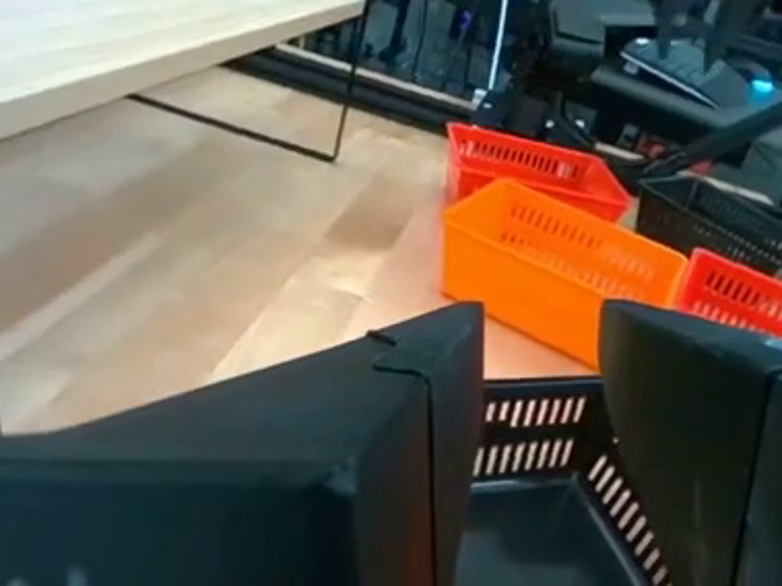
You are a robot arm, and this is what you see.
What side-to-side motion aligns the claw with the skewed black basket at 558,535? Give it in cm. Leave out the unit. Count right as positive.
+2.5
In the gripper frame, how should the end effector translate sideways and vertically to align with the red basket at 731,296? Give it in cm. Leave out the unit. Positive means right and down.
[+17.1, +15.8]
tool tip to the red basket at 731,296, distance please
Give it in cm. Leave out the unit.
41.0
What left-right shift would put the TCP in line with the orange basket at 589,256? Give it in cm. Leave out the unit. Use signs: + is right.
+7.1
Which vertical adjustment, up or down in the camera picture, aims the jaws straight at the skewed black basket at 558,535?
down
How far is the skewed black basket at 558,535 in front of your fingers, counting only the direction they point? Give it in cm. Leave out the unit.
13.6
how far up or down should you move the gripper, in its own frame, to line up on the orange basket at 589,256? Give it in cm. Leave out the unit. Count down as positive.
+13.8
